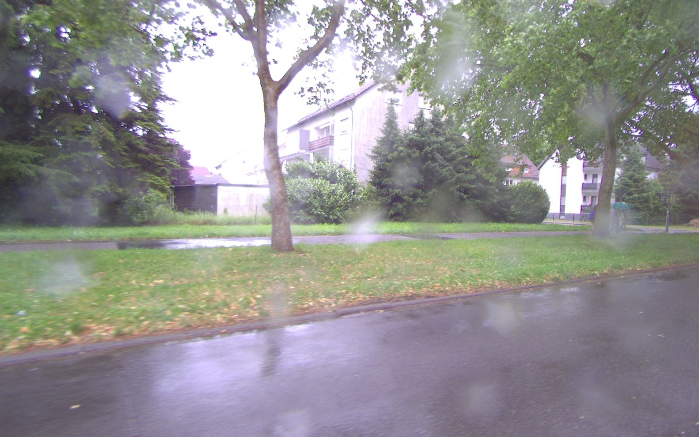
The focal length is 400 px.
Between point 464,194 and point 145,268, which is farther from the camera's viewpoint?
point 464,194

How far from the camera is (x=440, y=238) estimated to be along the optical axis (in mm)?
14319

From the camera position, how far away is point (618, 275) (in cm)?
986

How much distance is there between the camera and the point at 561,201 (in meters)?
56.7

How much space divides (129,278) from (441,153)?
3023 cm

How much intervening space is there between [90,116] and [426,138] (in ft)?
76.5

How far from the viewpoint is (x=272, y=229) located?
378 inches

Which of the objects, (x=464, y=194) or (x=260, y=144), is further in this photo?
(x=464, y=194)

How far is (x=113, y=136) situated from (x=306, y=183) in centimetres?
1107

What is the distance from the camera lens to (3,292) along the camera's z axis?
5.33 metres

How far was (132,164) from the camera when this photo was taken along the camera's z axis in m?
19.3

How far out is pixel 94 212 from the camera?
24.0 meters

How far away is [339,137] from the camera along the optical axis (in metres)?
37.9

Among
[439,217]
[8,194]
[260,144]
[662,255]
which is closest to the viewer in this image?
[260,144]

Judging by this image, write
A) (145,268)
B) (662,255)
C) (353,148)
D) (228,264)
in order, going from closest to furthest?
(145,268)
(228,264)
(662,255)
(353,148)

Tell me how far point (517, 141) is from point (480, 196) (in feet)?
40.1

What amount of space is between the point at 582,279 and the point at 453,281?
12.0 feet

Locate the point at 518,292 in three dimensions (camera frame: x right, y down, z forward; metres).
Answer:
(3.36, 1.41, 8.03)

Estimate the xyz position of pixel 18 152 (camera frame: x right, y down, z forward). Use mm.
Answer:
(-12420, -2379, 14756)

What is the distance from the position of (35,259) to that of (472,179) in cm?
3295

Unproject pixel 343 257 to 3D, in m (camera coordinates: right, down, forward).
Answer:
(-0.15, 0.85, 9.19)

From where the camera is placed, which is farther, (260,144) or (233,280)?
(260,144)

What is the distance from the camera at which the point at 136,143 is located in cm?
1878
